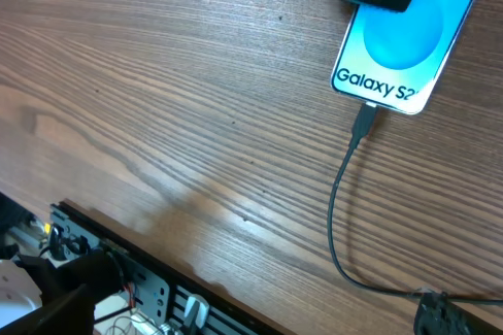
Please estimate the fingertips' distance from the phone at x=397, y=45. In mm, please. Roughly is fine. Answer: Estimated at 220 mm.
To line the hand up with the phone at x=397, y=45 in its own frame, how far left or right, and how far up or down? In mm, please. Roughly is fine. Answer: Move 100 mm to the right and 63 mm up.
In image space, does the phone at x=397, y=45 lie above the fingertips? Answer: Yes.
